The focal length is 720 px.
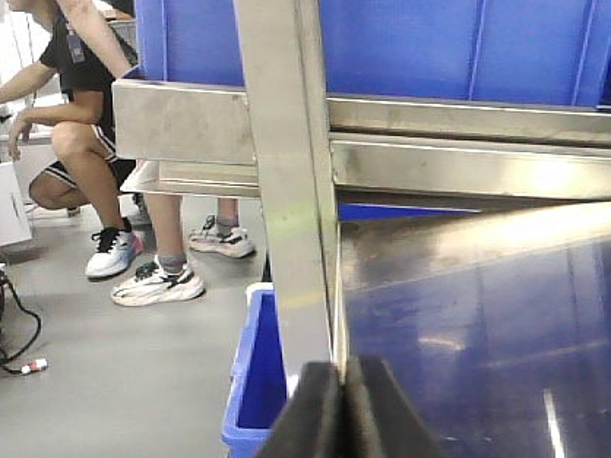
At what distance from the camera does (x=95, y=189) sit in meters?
2.45

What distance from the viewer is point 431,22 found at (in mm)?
664

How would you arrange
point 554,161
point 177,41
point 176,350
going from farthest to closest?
point 176,350 > point 177,41 > point 554,161

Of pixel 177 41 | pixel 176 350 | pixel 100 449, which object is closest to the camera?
pixel 177 41

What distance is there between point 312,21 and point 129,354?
1562mm

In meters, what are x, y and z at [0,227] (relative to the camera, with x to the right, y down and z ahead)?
(-1.029, -0.005, 2.525)

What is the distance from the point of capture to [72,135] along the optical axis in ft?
7.84

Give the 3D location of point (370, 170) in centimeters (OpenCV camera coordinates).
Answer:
(5.8, -5.2, 63.4)

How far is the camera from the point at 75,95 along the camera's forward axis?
2397mm

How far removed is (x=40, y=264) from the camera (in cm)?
256.4

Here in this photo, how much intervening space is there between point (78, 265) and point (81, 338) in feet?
1.66

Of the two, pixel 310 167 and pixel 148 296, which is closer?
pixel 310 167

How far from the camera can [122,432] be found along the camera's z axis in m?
1.70

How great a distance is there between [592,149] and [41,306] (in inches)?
78.16

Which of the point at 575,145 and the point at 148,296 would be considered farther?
the point at 148,296

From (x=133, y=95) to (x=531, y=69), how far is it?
36.7 centimetres

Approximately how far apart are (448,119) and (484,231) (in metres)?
0.12

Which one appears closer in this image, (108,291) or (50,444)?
(50,444)

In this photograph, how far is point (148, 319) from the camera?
2.15 meters

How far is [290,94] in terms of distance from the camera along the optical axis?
61.5 centimetres

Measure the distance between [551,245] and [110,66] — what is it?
168.4 centimetres

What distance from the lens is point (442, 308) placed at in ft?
1.56

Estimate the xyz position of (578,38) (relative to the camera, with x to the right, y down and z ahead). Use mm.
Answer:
(252, -176, 660)
